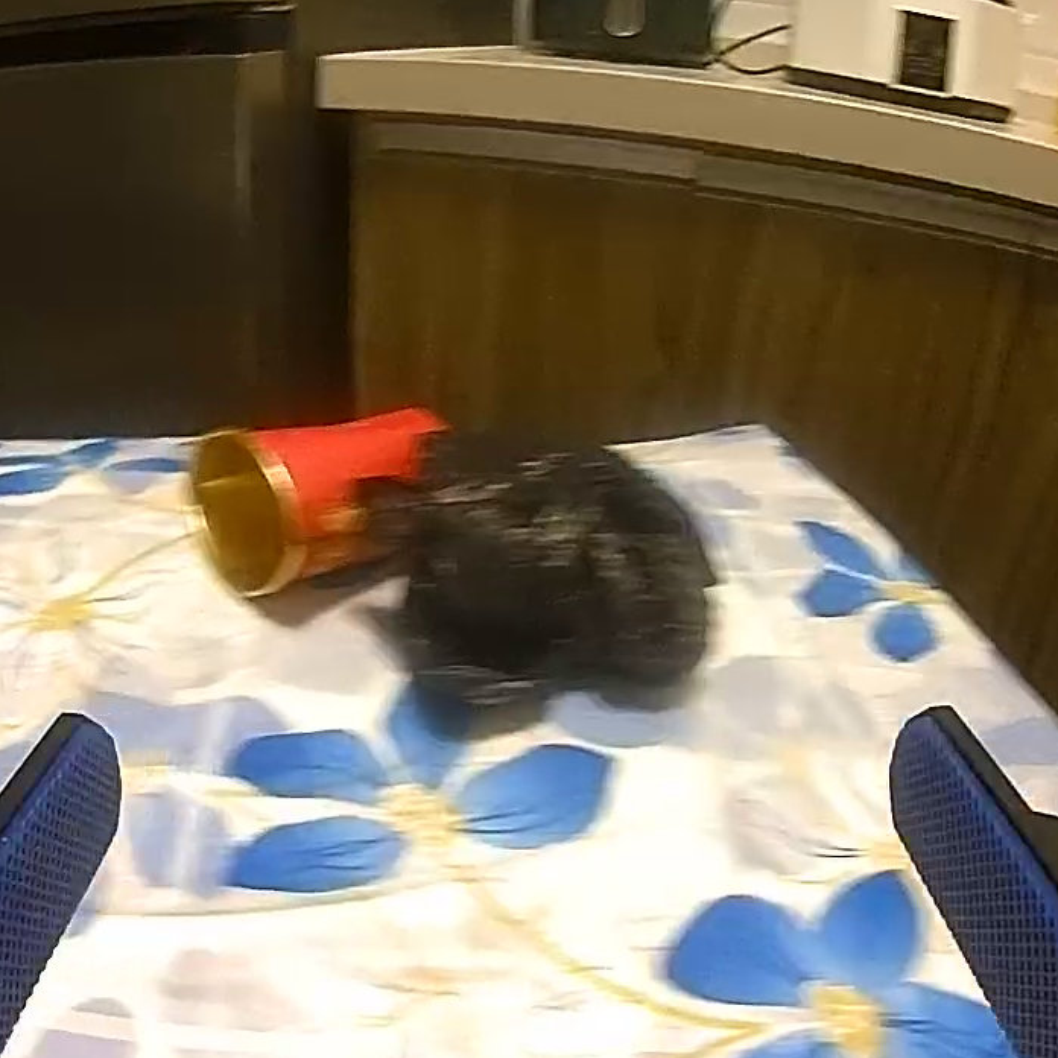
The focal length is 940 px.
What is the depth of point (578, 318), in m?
0.838
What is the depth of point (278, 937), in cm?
19.2
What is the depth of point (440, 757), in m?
0.252
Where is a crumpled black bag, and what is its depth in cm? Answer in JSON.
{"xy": [564, 578], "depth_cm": 26.4}
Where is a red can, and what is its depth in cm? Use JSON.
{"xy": [309, 502], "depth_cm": 29.2}
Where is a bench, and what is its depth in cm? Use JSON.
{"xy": [359, 996], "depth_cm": 18.0}
